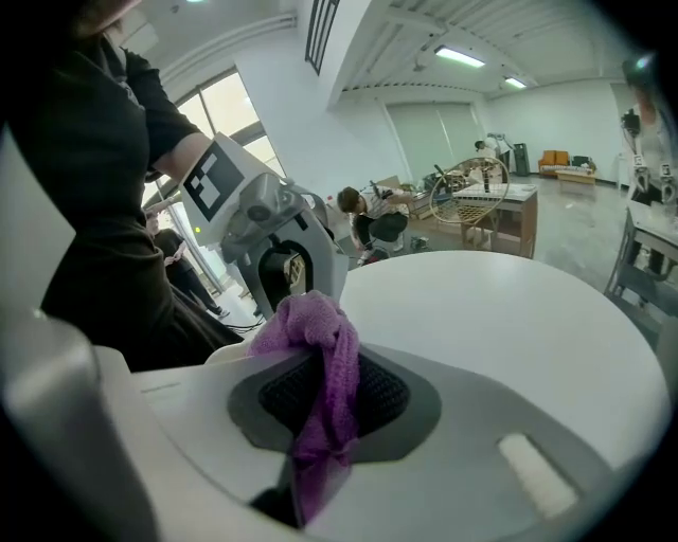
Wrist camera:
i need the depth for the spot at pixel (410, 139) approximately 268.1 cm
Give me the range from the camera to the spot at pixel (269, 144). approximately 248.3 cm
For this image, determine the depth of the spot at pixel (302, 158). approximately 246.9 cm
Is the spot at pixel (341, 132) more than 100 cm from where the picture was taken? yes
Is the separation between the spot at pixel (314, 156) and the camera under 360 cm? yes
